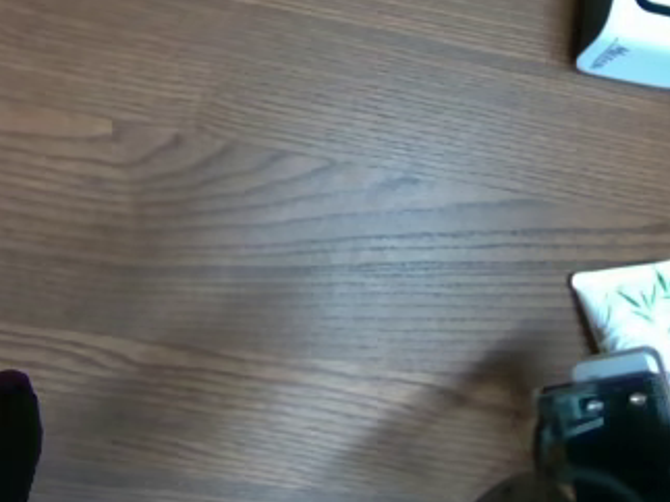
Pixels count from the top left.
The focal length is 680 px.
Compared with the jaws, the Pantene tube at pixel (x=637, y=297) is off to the right.
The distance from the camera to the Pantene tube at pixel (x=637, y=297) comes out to 17 inches.
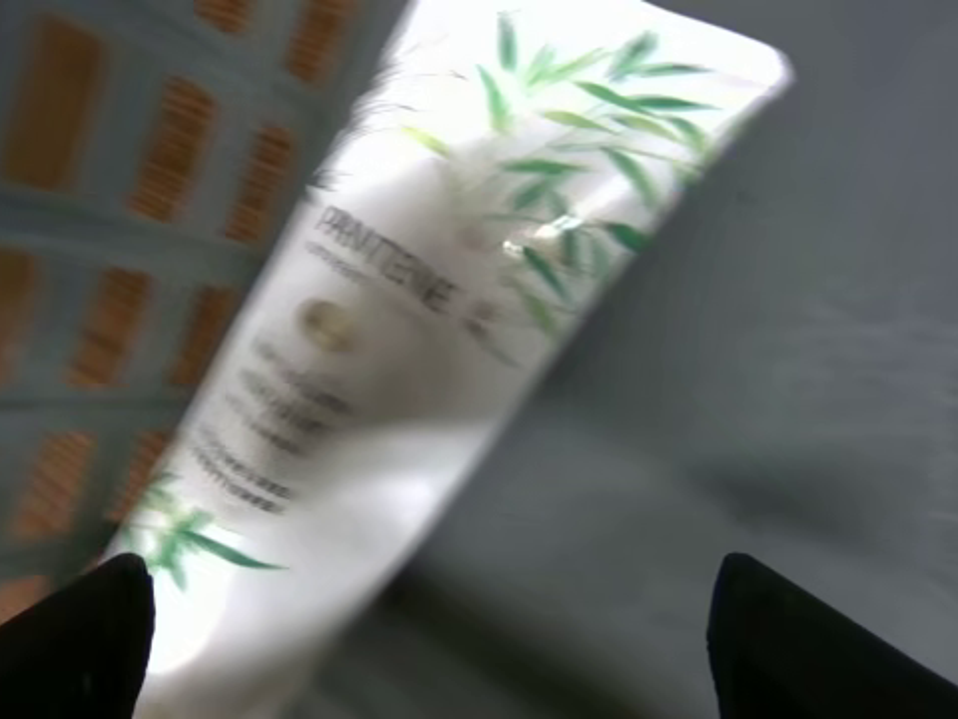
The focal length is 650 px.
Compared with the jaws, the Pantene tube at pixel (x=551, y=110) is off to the right.
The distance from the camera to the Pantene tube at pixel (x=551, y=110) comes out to 5 inches.
